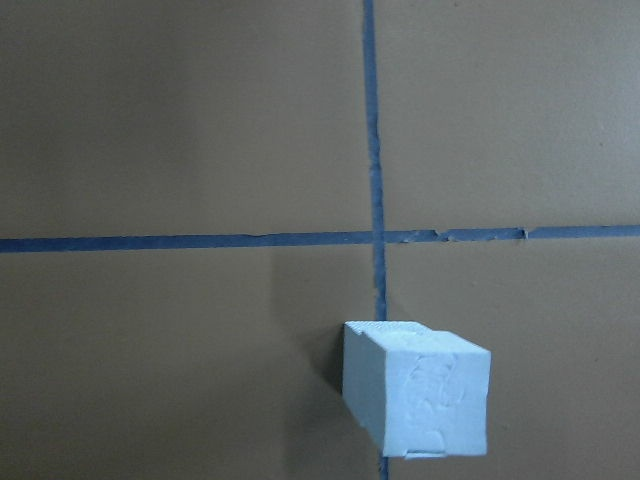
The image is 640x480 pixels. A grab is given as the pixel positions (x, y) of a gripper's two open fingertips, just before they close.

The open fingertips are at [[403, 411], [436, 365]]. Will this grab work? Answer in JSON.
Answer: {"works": false, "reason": "too_narrow"}

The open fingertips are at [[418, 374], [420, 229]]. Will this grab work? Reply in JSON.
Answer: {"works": false, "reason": "finger_hits_object"}

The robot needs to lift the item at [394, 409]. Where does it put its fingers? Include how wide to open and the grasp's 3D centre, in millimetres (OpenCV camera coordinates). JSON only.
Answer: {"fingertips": [[374, 448], [463, 329]], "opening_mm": 90, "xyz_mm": [60, 89, 283]}

